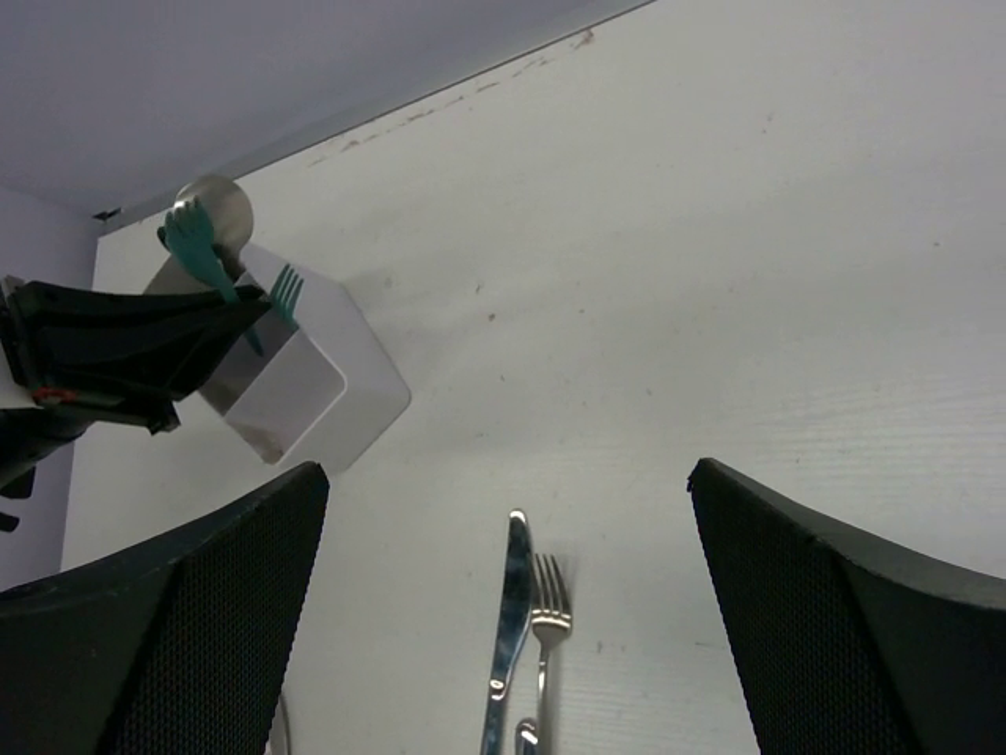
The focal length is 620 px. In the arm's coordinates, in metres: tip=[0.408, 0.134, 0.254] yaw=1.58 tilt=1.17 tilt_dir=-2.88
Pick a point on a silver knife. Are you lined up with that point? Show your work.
Silver knife: pixel (506, 629)
Going straight down, the gripper lands at: (725, 499)
Offset right in the picture ≈ -0.144 m
Offset up in the picture ≈ -0.081 m
Picture right, in the arm's axes = (cos(yaw), sin(yaw)) = (cos(1.58), sin(1.58)) = (-0.009, 1.000)
Picture up, in the arm's axes = (-sin(yaw), cos(yaw)) = (-1.000, -0.009)
Move = offset right × picture right + offset up × picture up = -0.144 × (-0.009, 1.000) + (-0.081) × (-1.000, -0.009) = (0.082, -0.143) m
Goal = tip + move = (0.408, 0.134) + (0.082, -0.143) = (0.490, -0.009) m
Distance to move = √(0.082² + (-0.143)²) = 0.165 m
Lined up (within 0.02 m)? 0.165 ≥ 0.02, so no
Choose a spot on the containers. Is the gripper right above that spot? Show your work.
Containers: pixel (299, 392)
Going straight down, the gripper lands at: (725, 499)
Offset right in the picture ≈ -0.286 m
Offset up in the picture ≈ 0.082 m
Picture right, in the arm's axes = (cos(yaw), sin(yaw)) = (cos(1.58), sin(1.58)) = (-0.009, 1.000)
Picture up, in the arm's axes = (-sin(yaw), cos(yaw)) = (-1.000, -0.009)
Move = offset right × picture right + offset up × picture up = -0.286 × (-0.009, 1.000) + 0.082 × (-1.000, -0.009) = (-0.079, -0.287) m
Goal = tip + move = (0.408, 0.134) + (-0.079, -0.287) = (0.329, -0.153) m
Distance to move = √((-0.079)² + (-0.287)²) = 0.298 m
Lined up (within 0.02 m)? 0.298 ≥ 0.02, so no
